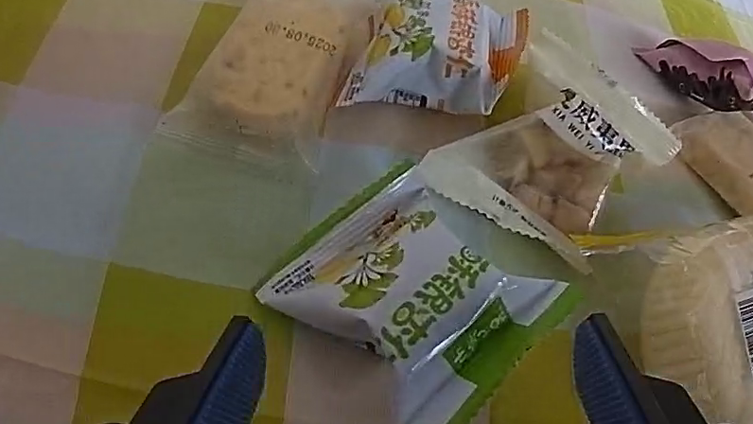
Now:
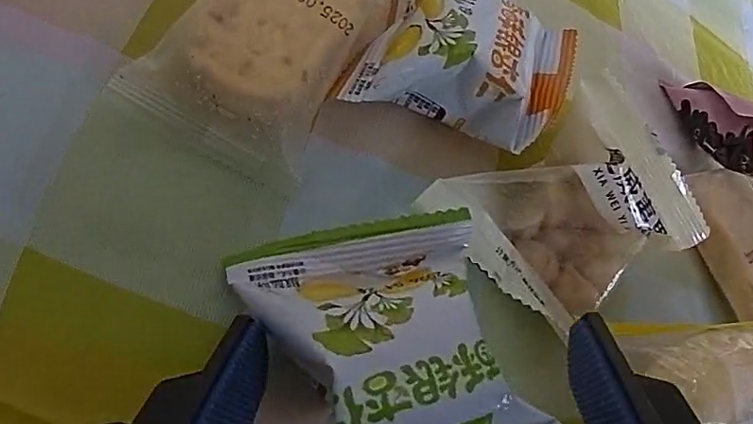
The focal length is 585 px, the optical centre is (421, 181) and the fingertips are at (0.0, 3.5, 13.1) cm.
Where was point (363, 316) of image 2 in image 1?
[369, 273]
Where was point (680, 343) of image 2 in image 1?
[671, 239]
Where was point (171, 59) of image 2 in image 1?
[199, 102]
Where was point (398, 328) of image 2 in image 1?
[398, 268]
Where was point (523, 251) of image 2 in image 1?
[518, 195]
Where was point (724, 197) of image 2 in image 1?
[720, 134]
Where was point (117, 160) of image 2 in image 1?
[171, 185]
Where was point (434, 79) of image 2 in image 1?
[409, 73]
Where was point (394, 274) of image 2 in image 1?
[379, 234]
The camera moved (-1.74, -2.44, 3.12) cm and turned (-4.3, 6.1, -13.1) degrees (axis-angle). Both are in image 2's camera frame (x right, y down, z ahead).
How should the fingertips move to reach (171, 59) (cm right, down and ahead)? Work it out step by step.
Match in image 1: (199, 102)
Lens distortion: noticeable, but triangulation still works here
Corrected for the turn = (199, 102) rotated by (4.3, -6.1, 13.1) degrees = (151, -7)
Shift in y = -7 - 59 = -66 px
Pixels from centre = -7 - 181 = -188 px
Depth = (focal length × move down - pixels from centre × move ahead) / shift = (585 × (-2.44) - (-188) × 3.12) / (-66) = (-1427.4 - (-586.56)) / (-66) = -840.84 / (-66) = 12.7 cm
Right of the camera ≈ -5.9 cm
Down from the camera ≈ -2.9 cm
Offset = (right, down, depth) - fingertips = (-5.9, -2.9, 12.7) - (0.0, 3.5, 13.1) = (-5.9, -6.4, -0.4) cm
Between the fingers? no
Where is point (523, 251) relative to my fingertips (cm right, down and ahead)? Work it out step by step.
Match in image 1: (518, 195)
Lens distortion: small
Corrected for the turn = (518, 195) rotated by (4.3, -6.1, 13.1) degrees = (455, 166)
Shift in y = 166 - 251 = -85 px
Pixels from centre = 166 - 181 = -15 px
Depth = (focal length × move down - pixels from centre × move ahead) / shift = (585 × (-2.44) - (-15) × 3.12) / (-85) = (-1427.4 - (-46.8)) / (-85) = -1380.6 / (-85) = 16.2 cm
Right of the camera = (x - centre x) × depth / focal length = (523 - 421) × 16.2 / 585 = 2.8 cm
Down from the camera = (y - centre y) × depth / focal length = (251 - 181) × 16.2 / 585 = 1.9 cm
Offset = (right, down, depth) - fingertips = (2.8, 1.9, 16.2) - (0.0, 3.5, 13.1) = (2.8, -1.6, 3.1) cm
Between the fingers? no
